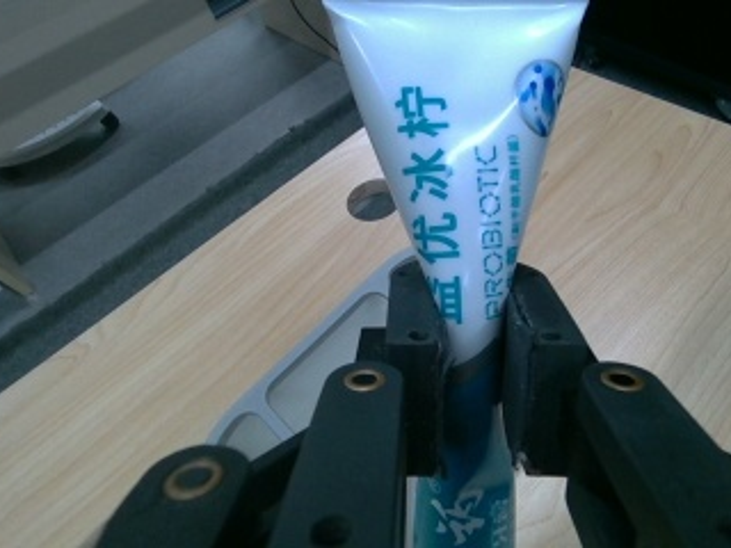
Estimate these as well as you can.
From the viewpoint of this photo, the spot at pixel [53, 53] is 112 centimetres away.
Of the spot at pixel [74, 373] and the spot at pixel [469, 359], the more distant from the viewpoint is the spot at pixel [74, 373].
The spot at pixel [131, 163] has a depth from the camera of 158 centimetres.
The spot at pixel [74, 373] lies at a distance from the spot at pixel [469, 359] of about 40 centimetres.
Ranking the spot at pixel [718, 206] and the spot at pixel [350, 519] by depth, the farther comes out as the spot at pixel [718, 206].
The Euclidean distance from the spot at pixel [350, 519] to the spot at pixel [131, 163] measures 172 centimetres.
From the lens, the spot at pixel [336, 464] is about 6 centimetres away.
